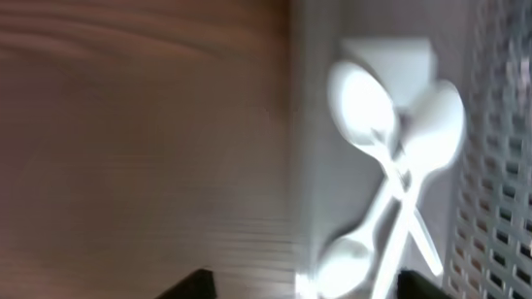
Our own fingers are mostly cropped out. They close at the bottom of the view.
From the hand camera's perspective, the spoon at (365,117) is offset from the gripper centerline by 0.01 m up.
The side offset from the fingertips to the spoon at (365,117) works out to 0.04 m to the right.
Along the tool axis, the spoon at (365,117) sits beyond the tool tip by 0.15 m.
